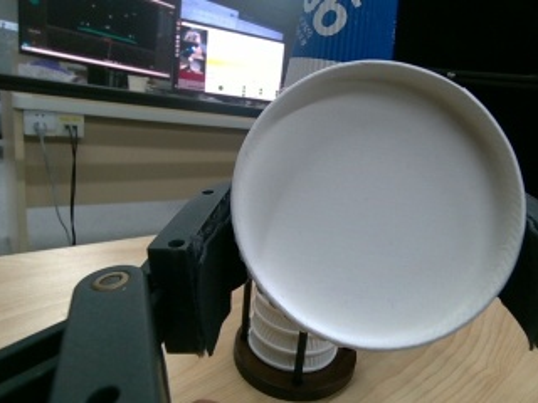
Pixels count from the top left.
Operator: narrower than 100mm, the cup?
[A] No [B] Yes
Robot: B
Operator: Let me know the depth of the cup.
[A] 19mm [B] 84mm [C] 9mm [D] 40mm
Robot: B
